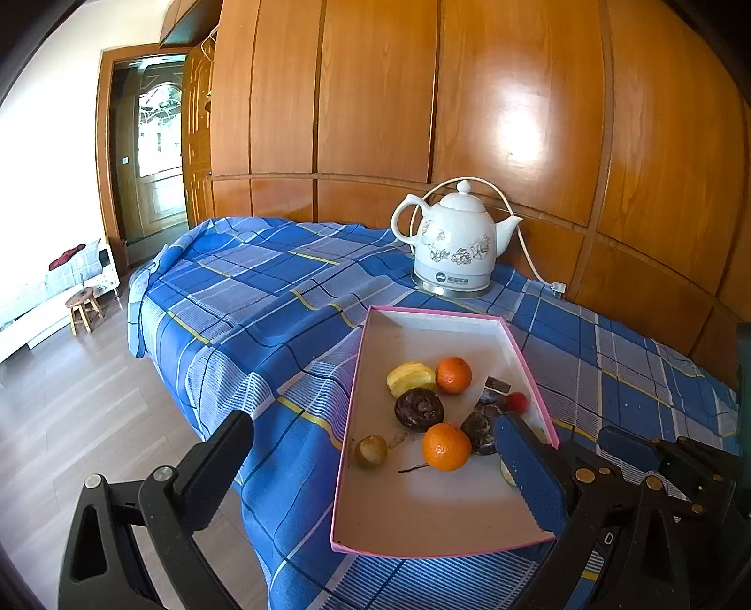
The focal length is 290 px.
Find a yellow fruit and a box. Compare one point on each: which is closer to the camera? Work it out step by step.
Yellow fruit: at (408, 376), depth ~ 28.3 cm
Box: at (428, 511), depth ~ 18.8 cm
Comparison: 18.8 < 28.3
Answer: box
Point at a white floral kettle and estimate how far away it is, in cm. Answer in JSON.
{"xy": [457, 244], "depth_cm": 43.9}
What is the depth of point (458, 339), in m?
0.376
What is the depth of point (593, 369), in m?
0.339
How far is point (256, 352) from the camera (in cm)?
34.0
